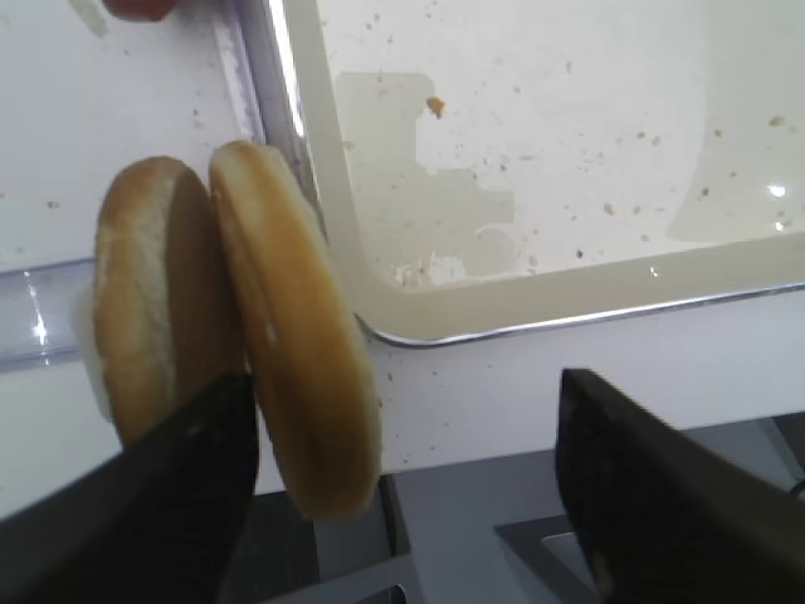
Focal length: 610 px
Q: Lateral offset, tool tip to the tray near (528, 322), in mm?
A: It comes to 39 millimeters to the right.
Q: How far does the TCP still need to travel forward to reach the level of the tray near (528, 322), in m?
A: 0.071 meters along the approach axis.
